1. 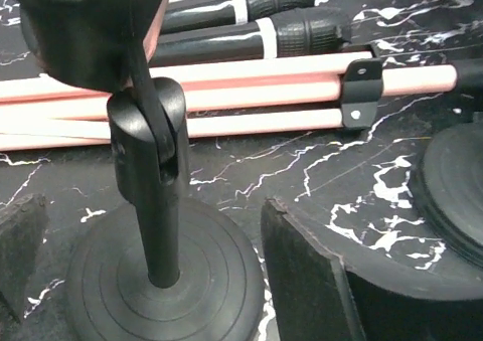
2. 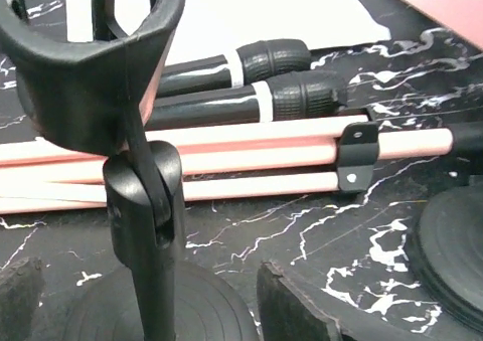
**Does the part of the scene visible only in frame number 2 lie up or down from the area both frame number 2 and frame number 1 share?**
up

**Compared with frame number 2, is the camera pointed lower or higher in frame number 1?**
lower

